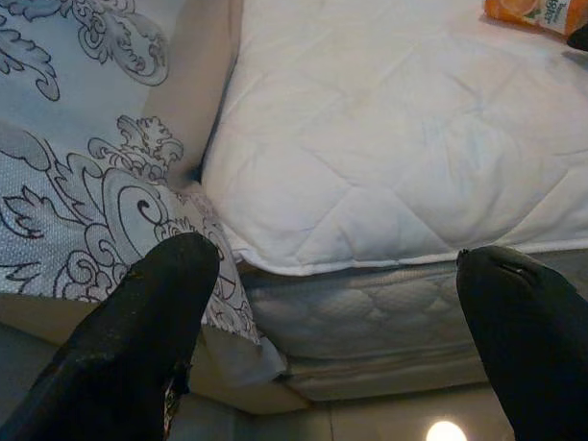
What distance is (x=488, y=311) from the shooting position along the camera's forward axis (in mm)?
85

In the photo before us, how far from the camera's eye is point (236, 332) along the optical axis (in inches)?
13.01

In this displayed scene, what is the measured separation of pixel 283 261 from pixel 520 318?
31.4 cm

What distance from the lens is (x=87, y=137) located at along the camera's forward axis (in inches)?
12.80

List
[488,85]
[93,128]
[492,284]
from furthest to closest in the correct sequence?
[488,85] → [93,128] → [492,284]

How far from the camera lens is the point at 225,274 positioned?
347 millimetres

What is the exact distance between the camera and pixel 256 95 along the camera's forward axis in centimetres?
48.5

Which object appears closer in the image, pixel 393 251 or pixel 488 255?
pixel 488 255

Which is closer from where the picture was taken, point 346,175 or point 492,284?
point 492,284

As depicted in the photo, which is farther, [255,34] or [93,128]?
[255,34]

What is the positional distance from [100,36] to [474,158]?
359mm

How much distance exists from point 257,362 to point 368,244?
7.94 inches

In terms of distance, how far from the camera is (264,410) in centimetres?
81.1

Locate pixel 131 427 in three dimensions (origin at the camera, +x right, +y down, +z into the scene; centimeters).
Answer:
(-2.7, 3.4, 6.4)

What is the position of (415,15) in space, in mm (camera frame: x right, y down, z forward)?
(151, -254, 484)

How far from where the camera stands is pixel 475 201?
35.1cm

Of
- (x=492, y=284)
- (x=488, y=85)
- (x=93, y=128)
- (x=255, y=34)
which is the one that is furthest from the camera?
(x=255, y=34)

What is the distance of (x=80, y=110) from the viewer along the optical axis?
1.063 feet

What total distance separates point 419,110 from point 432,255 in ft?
0.487

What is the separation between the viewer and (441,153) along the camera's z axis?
1.212 ft

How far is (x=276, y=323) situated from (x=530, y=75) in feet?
1.234

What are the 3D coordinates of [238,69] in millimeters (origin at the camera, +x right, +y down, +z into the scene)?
(-74, -202, 527)

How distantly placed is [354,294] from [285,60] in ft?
1.018
